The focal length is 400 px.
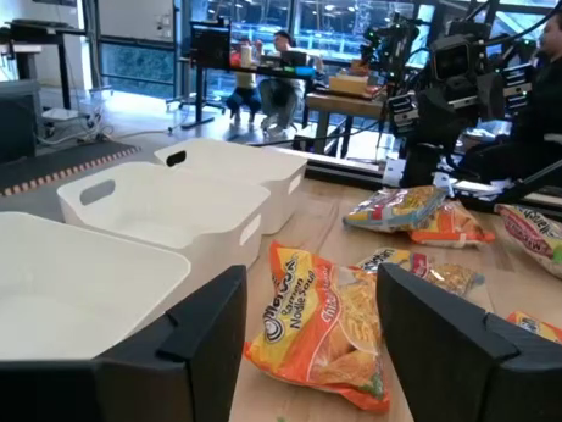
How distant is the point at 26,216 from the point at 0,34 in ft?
12.70

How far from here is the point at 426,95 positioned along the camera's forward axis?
539 mm

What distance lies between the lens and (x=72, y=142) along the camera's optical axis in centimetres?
378.8

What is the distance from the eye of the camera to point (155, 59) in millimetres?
4901

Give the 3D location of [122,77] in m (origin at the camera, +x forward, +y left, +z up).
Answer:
(5.031, 2.043, 1.720)

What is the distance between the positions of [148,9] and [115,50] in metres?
0.72

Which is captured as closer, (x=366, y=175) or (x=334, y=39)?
(x=366, y=175)

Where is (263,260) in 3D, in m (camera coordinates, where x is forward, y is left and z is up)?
(0.480, 0.021, -0.060)

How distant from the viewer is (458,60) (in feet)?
1.78

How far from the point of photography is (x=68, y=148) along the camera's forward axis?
3601mm

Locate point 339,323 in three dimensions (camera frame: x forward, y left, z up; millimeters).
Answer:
(318, -47, -91)

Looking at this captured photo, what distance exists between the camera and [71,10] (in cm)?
388.0

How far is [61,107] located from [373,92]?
3839mm

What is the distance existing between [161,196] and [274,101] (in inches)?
176.51

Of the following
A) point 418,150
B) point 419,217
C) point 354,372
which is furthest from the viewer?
point 418,150

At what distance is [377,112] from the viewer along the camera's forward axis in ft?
6.54

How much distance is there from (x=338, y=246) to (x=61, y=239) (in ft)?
1.09

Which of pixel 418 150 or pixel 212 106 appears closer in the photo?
pixel 418 150

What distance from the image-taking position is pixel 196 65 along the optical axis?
4611mm

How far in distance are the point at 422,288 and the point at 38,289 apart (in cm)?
36.9

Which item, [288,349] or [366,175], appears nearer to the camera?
[288,349]

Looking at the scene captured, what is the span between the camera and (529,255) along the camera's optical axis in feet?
1.84

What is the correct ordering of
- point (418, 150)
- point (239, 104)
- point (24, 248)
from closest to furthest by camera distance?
1. point (24, 248)
2. point (418, 150)
3. point (239, 104)
